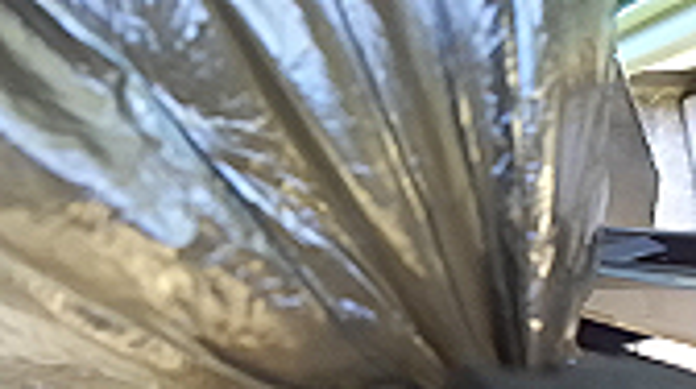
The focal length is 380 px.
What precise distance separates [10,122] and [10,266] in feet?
0.11

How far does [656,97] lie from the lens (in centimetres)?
113.8

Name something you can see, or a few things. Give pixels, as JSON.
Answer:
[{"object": "shiny dark trash bag", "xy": [341, 188]}]

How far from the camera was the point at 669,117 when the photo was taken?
45.46 inches

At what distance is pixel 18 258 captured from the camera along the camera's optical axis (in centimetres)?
8.5

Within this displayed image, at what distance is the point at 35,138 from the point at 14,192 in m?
0.01

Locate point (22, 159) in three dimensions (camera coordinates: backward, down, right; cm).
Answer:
(-8.1, -0.8, -7.0)

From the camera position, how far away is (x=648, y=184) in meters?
0.59

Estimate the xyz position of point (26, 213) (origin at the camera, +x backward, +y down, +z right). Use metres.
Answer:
(-0.083, 0.004, -0.071)

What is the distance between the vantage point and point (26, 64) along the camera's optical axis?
0.268ft

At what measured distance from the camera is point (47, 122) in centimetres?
8.3

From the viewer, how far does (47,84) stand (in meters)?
0.08

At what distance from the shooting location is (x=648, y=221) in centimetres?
58.8
